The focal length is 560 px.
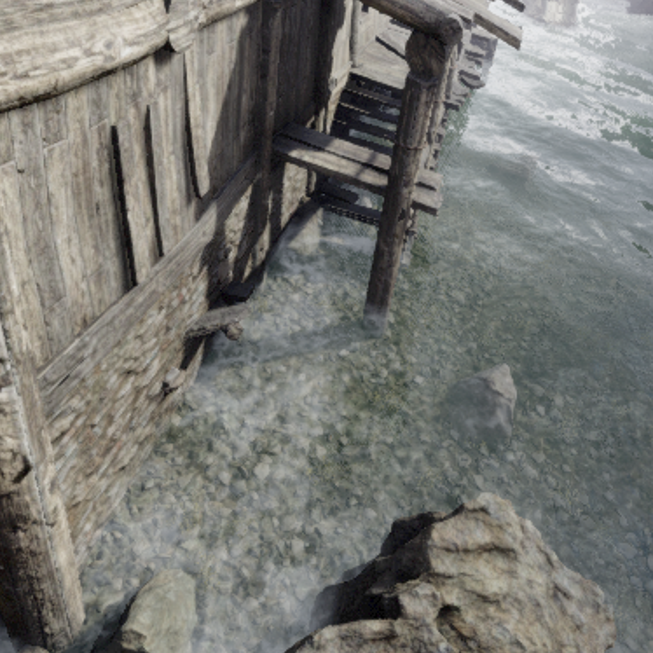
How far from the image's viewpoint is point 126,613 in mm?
5896

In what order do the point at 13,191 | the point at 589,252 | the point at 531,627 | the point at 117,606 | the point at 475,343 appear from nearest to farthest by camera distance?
the point at 13,191 < the point at 531,627 < the point at 117,606 < the point at 475,343 < the point at 589,252

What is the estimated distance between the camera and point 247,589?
22.1 feet

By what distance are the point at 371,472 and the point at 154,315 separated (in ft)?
11.7

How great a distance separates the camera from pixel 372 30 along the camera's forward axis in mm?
13050

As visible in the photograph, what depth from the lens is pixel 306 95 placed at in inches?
361

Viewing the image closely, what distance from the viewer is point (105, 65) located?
4.12 meters

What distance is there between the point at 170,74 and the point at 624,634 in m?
7.96

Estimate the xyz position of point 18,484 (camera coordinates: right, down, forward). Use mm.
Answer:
(-2119, 1058, 4590)

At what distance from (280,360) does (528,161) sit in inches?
391

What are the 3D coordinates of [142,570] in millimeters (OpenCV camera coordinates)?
(-1841, 2471, 6720)

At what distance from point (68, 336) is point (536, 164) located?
14256 millimetres

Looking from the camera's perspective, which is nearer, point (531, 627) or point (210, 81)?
point (531, 627)

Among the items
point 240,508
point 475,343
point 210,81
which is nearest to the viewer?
point 210,81

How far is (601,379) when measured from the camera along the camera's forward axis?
9712 mm

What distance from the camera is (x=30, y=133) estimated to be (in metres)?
3.89

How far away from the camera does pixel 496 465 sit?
27.0 feet

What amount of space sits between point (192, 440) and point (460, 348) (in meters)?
4.60

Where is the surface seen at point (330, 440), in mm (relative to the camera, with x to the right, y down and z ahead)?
(126, 1520, 8147)

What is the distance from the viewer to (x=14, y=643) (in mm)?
5972

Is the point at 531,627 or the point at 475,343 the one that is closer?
the point at 531,627

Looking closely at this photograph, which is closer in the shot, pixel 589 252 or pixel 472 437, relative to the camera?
pixel 472 437

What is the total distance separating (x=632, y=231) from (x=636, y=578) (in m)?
9.42
